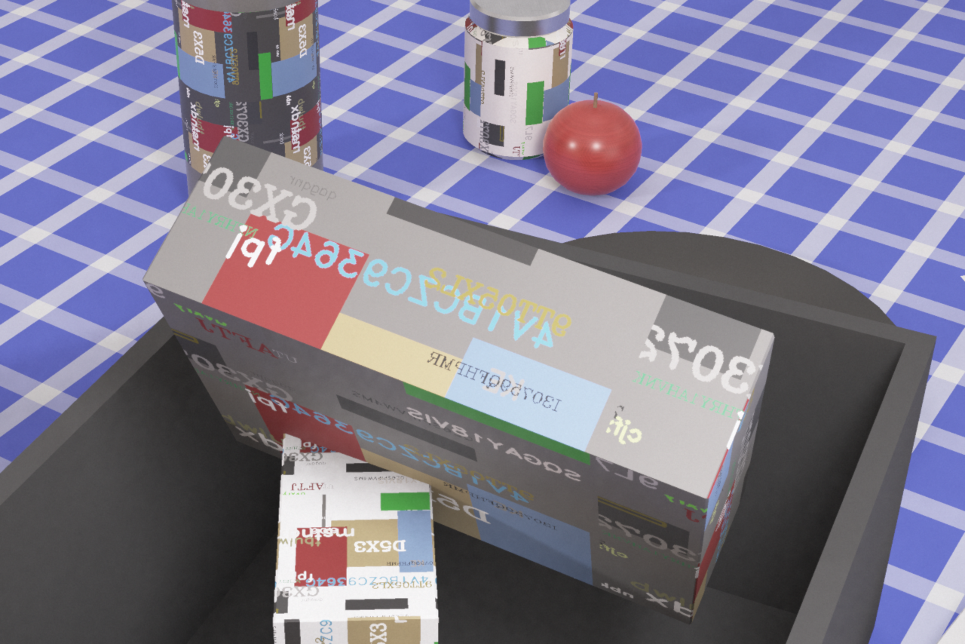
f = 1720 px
**Question:** If you measured straight from the jar at (x=515, y=74) to the box at (x=469, y=371) with a ruler, what would you get? Tell me briefly.
**Answer:** 0.603 metres

**Question:** What's the camera's distance to the jar at (x=515, y=74)? Tell me briefly.
**Answer:** 1.136 metres, roughly.

**Question:** Say whether point (x=552, y=124) sits closer to the lens than the box at (x=469, y=371) does. (yes/no)
**Answer:** No.

